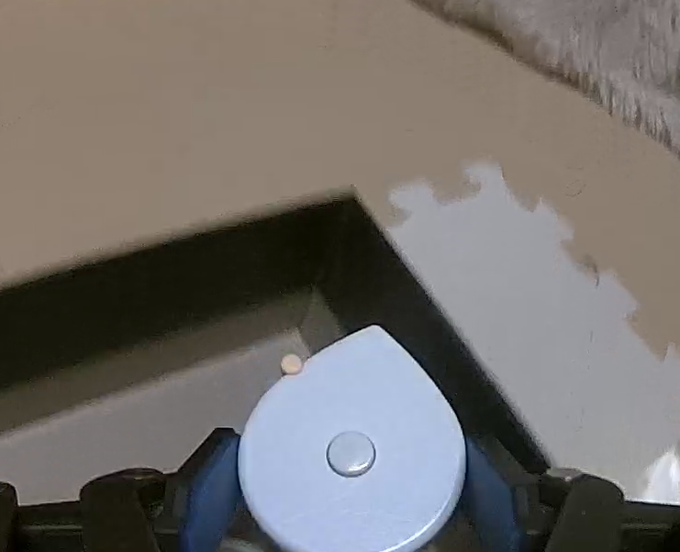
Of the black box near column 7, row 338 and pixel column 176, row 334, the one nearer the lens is the black box near column 7, row 338.
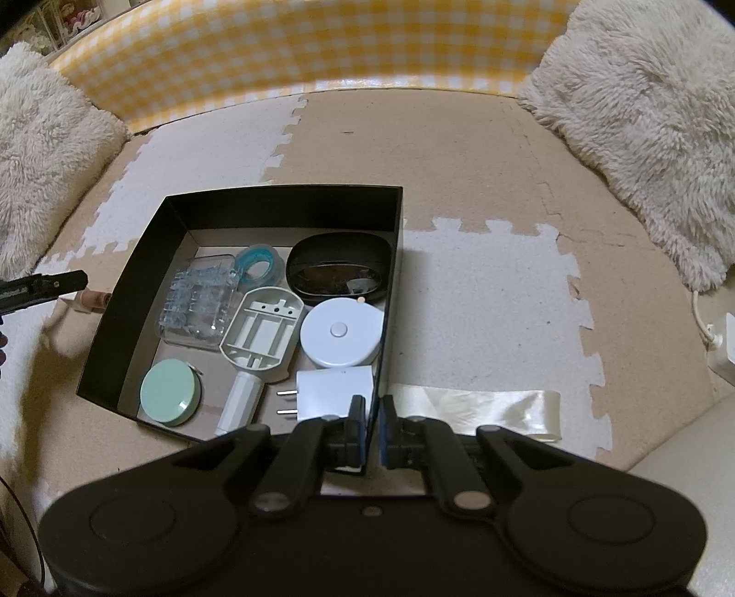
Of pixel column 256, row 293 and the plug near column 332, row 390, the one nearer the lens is the plug near column 332, row 390.
